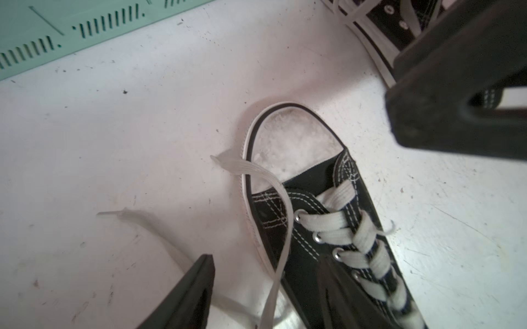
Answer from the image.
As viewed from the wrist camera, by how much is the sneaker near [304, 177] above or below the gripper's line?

up by 26 millimetres

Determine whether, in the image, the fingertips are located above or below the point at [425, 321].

above

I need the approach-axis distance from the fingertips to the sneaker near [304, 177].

39 millimetres

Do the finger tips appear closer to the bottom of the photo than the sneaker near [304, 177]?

yes

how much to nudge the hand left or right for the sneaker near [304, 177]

right by 26 millimetres

